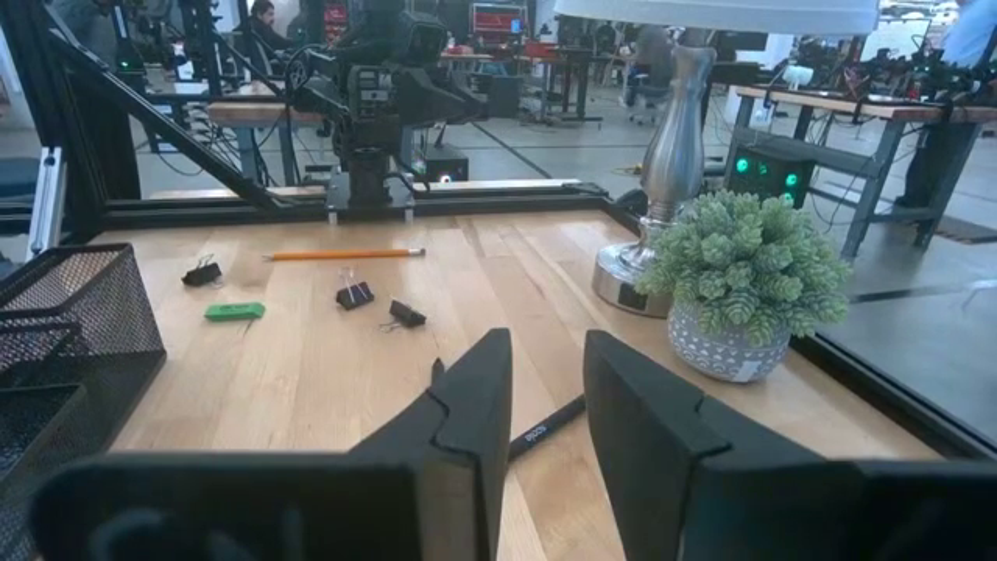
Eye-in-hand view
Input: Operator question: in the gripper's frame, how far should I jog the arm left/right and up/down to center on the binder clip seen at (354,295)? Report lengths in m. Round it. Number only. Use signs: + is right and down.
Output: -0.16, 0.14
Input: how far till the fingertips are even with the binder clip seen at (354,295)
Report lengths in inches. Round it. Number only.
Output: 15
